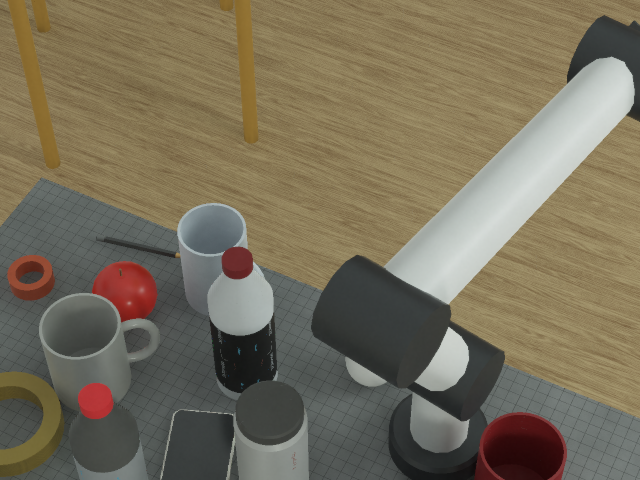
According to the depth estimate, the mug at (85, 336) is 1.52 meters from the camera.
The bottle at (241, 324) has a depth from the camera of 1.40 meters.
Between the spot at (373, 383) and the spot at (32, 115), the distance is 1.50 meters.
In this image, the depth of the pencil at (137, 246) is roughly 1.63 meters.
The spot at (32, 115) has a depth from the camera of 2.80 meters.
